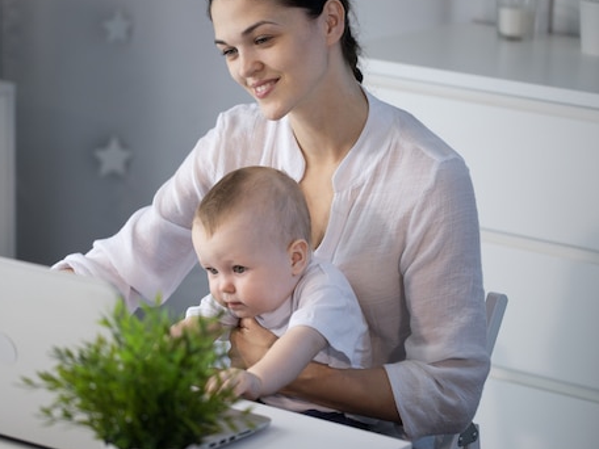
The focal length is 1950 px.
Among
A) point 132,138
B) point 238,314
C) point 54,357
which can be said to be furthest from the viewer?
point 132,138

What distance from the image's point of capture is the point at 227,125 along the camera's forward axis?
10.5ft

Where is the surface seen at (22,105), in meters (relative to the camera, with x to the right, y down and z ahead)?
(-0.86, -0.37, 6.03)

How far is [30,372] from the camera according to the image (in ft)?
6.80

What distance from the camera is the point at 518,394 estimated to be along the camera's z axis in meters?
4.08

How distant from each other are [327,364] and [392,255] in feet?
0.78

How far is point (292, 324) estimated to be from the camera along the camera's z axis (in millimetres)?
2630

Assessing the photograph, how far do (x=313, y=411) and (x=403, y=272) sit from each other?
0.95 feet

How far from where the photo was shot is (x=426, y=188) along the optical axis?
2.88 meters

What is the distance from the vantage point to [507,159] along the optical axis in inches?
156

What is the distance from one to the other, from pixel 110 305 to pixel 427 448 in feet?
3.71

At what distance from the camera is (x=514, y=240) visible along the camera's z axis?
400 centimetres

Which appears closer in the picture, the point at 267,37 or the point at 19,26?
the point at 267,37

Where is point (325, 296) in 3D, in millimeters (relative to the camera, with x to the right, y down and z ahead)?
(35, 98, 2681)

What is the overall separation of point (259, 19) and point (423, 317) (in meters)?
0.51

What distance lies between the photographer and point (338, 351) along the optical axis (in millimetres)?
2739

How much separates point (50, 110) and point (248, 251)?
3.34m

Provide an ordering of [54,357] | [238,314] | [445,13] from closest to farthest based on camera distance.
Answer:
1. [54,357]
2. [238,314]
3. [445,13]

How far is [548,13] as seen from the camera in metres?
4.66

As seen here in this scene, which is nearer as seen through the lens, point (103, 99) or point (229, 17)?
point (229, 17)

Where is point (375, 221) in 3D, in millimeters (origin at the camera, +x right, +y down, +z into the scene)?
(113, -5, 2932)

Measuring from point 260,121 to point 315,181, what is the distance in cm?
19

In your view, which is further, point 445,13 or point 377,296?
point 445,13
